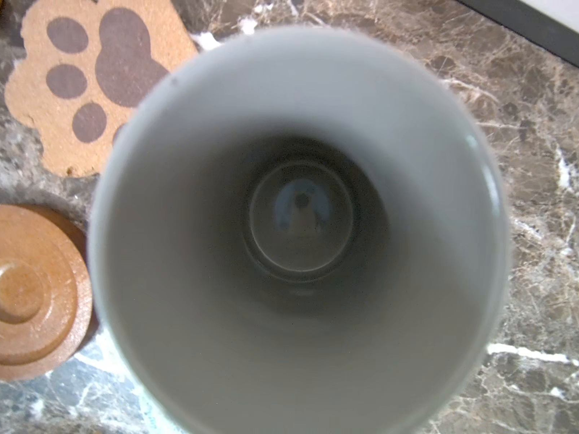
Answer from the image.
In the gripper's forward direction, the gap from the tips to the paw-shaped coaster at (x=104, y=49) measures 12 cm.
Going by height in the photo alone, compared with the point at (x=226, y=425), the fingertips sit higher.
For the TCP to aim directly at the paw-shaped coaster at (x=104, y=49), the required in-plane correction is 12 cm to the left and 11 cm up.
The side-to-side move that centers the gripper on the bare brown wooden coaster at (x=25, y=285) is 18 cm to the left.
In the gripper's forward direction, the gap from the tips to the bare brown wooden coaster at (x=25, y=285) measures 6 cm.
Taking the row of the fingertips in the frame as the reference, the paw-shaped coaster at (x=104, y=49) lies above it.
